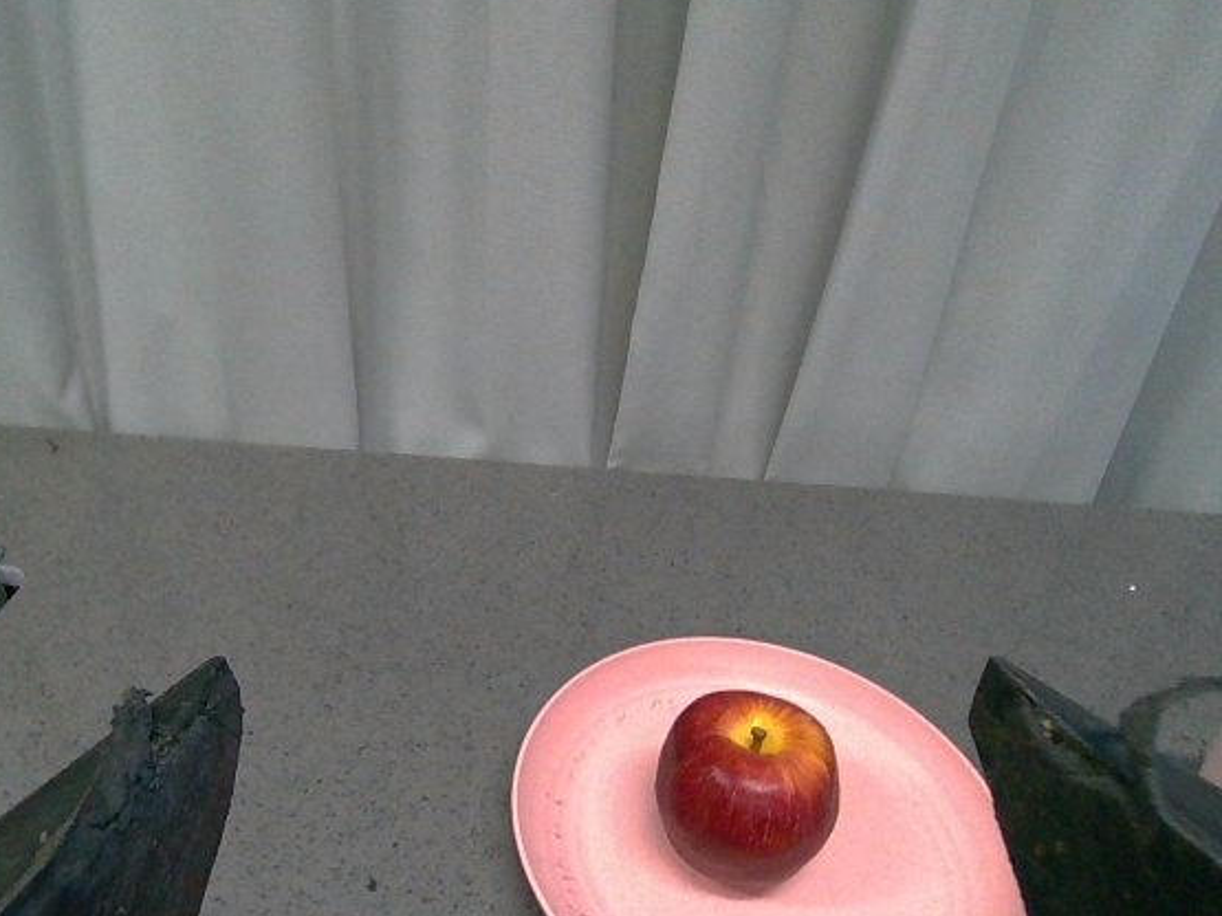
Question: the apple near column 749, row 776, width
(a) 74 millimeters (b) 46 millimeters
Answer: a

